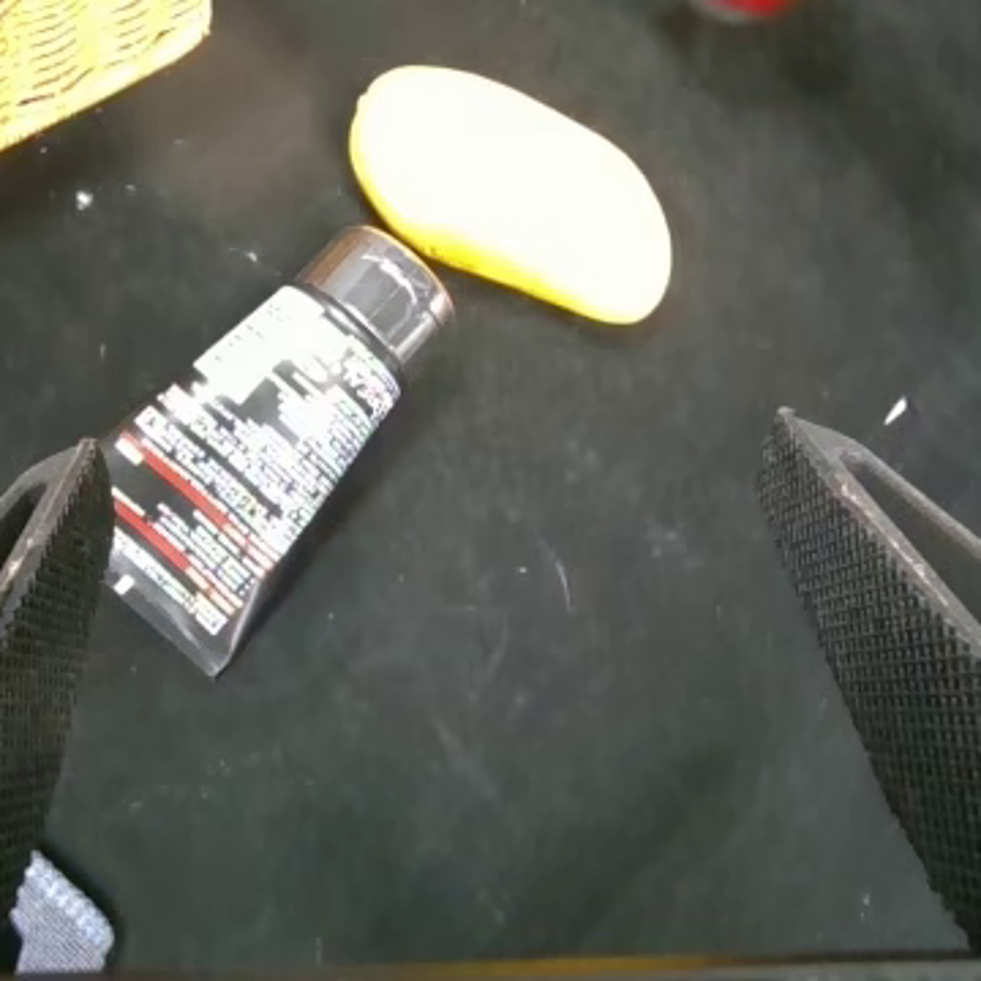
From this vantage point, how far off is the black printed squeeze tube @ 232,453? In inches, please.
~9.8 in.

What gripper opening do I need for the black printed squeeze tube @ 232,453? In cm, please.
~5.3 cm.

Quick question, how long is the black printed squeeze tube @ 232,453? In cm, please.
~13.0 cm.

